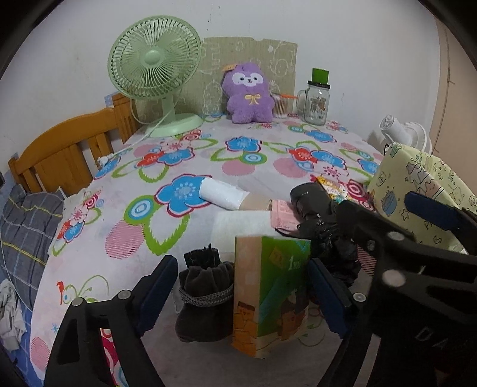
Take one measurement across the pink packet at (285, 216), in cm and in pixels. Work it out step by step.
Physical size ≈ 2.6 cm
Endpoints: (270, 216), (296, 217)
Size in pixels = √((296 - 270)² + (217 - 216)²) = 26 px
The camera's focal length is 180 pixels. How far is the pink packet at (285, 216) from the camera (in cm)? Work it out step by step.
Distance = focal length × physical size / size in pixels = 180 × 2.6 / 26 = 18.0 cm
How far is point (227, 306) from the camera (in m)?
0.095
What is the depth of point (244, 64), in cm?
45.4
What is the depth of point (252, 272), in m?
0.089
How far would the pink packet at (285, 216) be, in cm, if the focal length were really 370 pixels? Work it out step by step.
Distance = focal length × physical size / size in pixels = 370 × 2.6 / 26 = 37.0 cm
